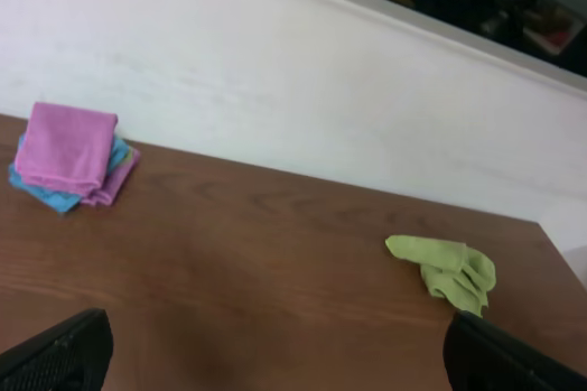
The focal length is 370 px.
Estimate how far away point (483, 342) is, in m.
0.078
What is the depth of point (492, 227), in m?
0.964
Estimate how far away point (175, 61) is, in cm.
66.2
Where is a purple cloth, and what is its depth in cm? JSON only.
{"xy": [64, 151], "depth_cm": 53.5}
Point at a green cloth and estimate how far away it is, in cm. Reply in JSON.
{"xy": [457, 269], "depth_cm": 74.4}
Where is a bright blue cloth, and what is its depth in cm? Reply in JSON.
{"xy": [62, 202], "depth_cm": 55.6}
